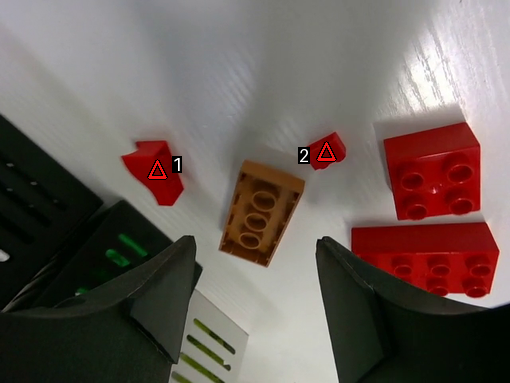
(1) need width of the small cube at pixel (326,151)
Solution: 1.2 cm
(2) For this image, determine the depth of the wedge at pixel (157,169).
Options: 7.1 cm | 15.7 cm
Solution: 15.7 cm
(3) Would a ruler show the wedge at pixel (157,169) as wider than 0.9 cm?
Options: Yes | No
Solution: Yes
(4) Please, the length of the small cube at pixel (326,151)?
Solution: 1.7 cm
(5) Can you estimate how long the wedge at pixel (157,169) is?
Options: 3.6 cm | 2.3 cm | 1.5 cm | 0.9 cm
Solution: 3.6 cm
